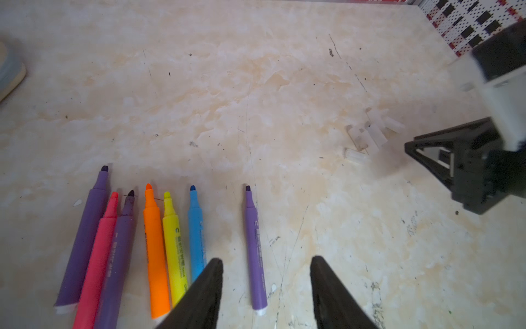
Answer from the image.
Sideways adjustment for the lilac pen at column 119, row 257? I need it in cm.
Left by 13.7 cm
the move, not forward, that aims the claw at the purple pen at column 258, row 291? I need it in cm.
Left by 0.7 cm, then down by 10.5 cm
Would a 3 cm advance of the TCP along its approach vector fall short of the purple pen at column 258, row 291?
Yes
How far apart sideways are the gripper tips and the blue pen at column 198, row 252, and in what direction? I need it in cm.
Left by 6.8 cm
What is the projected distance from the fingertips to the blue pen at column 198, row 252 along the approach direction? I need it in cm.
Approximately 6.6 cm
